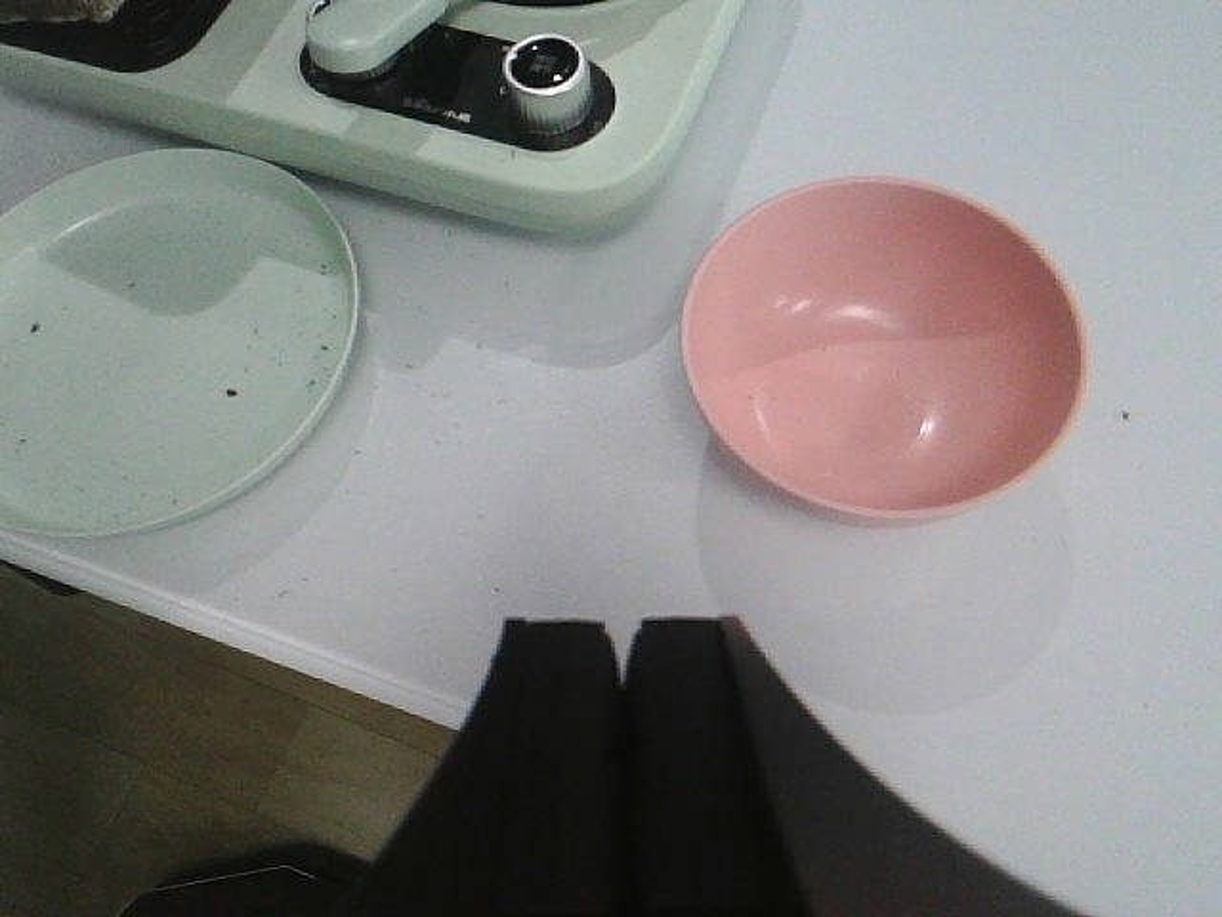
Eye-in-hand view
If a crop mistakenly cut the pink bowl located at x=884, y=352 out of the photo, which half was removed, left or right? right
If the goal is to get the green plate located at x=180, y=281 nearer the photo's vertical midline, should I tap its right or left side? left
